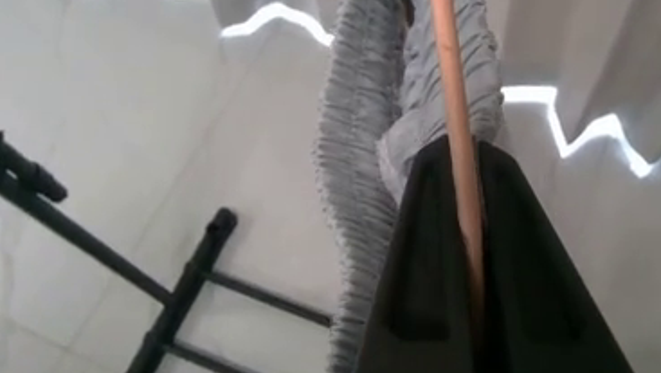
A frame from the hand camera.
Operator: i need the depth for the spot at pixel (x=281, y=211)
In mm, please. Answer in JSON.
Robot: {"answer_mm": 1195}
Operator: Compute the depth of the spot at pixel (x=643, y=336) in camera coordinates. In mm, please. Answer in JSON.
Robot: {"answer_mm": 997}
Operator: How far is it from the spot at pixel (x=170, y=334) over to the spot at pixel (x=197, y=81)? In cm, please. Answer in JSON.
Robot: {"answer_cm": 56.0}
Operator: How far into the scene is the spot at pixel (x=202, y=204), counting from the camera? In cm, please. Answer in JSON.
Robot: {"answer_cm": 122.5}
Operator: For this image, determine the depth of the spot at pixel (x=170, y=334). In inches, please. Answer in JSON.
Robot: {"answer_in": 43.4}
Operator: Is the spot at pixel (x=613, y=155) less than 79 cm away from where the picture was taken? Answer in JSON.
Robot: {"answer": false}
